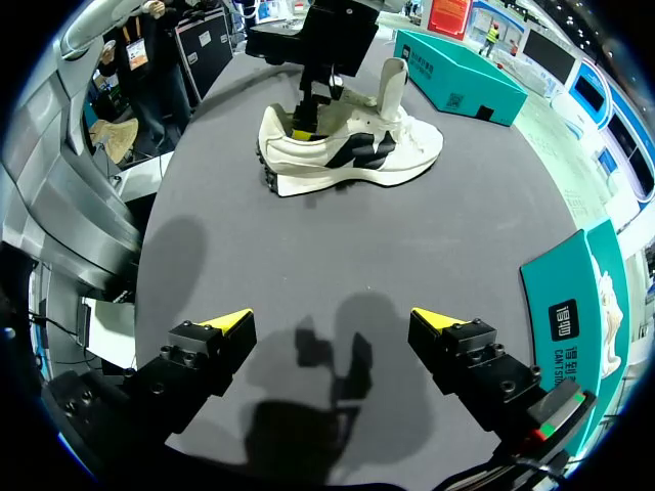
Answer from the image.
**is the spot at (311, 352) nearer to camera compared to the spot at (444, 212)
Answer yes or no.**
yes

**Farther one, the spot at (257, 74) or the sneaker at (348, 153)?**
the spot at (257, 74)

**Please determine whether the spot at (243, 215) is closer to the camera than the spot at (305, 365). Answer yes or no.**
no

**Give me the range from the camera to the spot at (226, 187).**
0.311 meters

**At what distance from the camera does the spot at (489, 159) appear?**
0.358 meters

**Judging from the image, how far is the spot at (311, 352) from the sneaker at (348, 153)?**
0.238 meters

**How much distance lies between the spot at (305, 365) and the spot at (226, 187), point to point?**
0.279 meters

